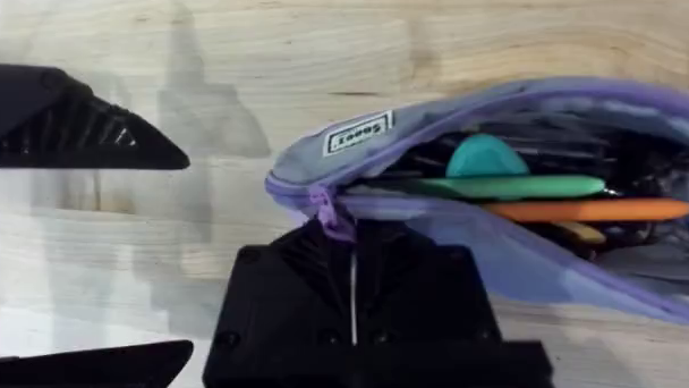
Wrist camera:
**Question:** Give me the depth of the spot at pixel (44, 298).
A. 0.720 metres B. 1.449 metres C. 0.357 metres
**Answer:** C

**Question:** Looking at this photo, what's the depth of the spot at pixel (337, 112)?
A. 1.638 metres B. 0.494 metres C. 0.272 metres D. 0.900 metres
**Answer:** C

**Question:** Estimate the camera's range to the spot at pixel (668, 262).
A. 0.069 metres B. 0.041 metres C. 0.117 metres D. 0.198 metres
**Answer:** D

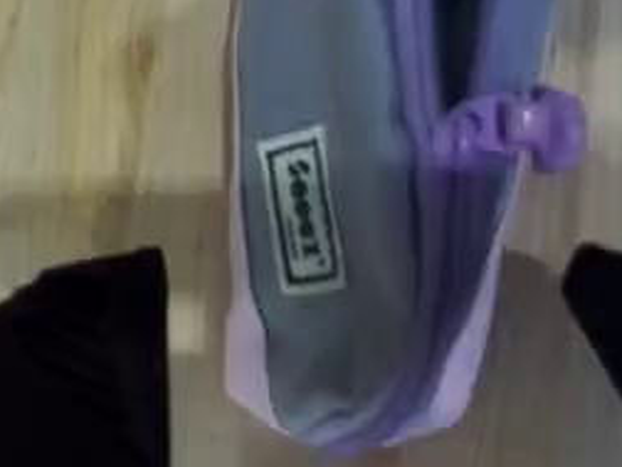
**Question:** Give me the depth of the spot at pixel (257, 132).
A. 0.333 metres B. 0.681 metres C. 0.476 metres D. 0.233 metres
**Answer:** D

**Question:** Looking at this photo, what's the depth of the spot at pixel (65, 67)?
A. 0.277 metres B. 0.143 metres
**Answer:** A

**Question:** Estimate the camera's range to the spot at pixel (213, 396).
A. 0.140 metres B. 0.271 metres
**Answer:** B

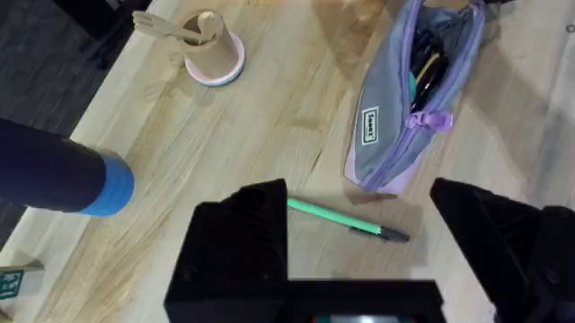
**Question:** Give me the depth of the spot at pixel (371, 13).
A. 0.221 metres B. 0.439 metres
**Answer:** B

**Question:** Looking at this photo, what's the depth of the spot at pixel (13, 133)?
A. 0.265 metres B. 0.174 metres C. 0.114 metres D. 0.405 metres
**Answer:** A

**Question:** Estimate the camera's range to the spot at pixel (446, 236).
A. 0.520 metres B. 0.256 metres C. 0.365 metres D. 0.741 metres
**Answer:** C

